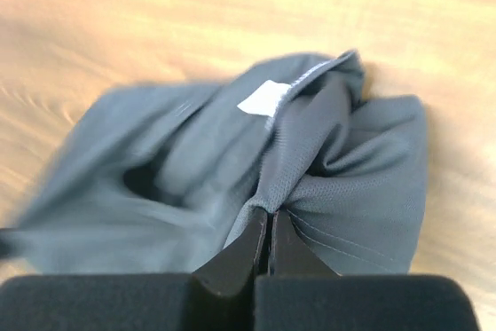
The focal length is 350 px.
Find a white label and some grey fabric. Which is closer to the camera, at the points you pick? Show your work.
White label: at (263, 101), depth ≈ 24.3 cm
Grey fabric: at (340, 161), depth ≈ 18.2 cm
Depths: 18.2 < 24.3
Answer: grey fabric
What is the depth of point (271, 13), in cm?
26.3
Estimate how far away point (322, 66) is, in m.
0.219
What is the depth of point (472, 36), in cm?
21.2
